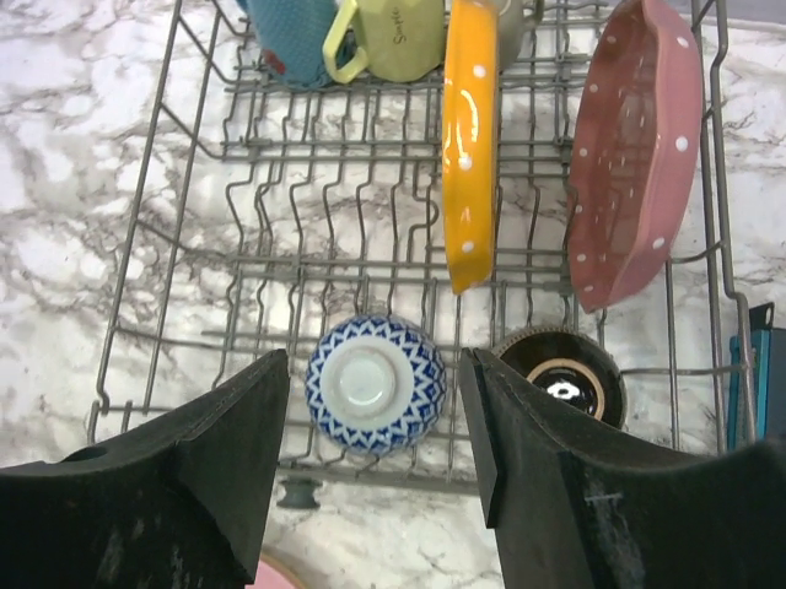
[request] Starting from the middle of the photo, should the arm slide left or right to avoid the scalloped pinkish-red plate at (x=645, y=199)? Answer in JSON.
[reply] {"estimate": "left"}
[request] Would the scalloped pinkish-red plate at (x=645, y=199) be on the left or right hand side of a person facing the camera head-on? Answer in JSON.
[reply] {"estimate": "left"}
